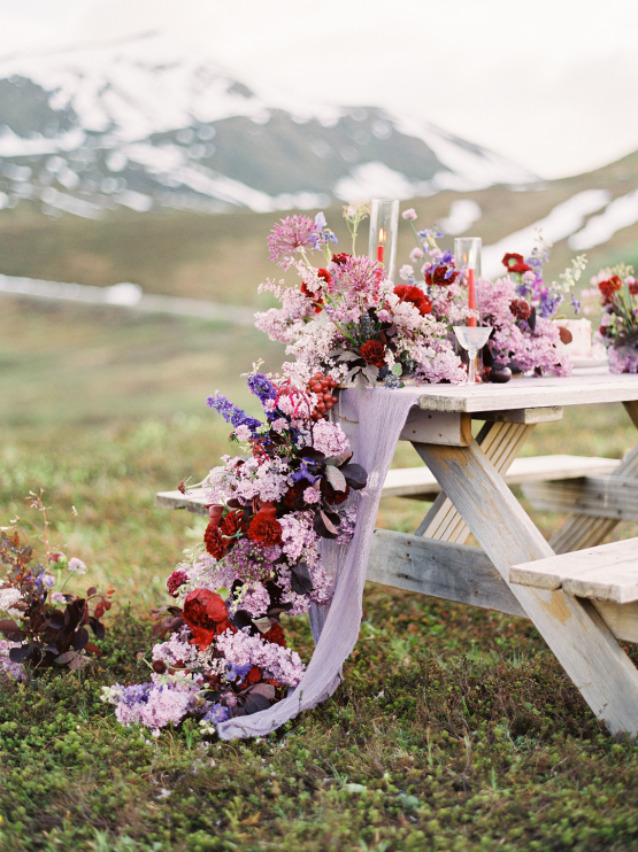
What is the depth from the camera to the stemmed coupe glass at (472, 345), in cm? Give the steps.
Edges: (472, 326), (472, 382)
Actual size across the view ≈ 19.7 cm
Apparent size = 382 − 326 = 56 px
Focal length ≈ 820 px
Distance from the camera = focal length × actual size / apparent size = 820 × 19.7 / 56 = 288.5 cm
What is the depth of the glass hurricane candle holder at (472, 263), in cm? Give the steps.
Edges: (469, 237), (469, 326)
Actual size across the view ≈ 33.6 cm
Apparent size = 326 − 237 = 89 px
Distance from the camera = focal length × actual size / apparent size = 820 × 33.6 / 89 = 309.6 cm
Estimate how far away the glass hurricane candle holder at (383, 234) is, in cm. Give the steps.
Edges: (393, 199), (388, 279)
Actual size across the view ≈ 29.0 cm
Apparent size = √((393 − 388)² + (279 − 199)²) = 80 px
Distance from the camera = focal length × actual size / apparent size = 820 × 29.0 / 80 = 297.2 cm
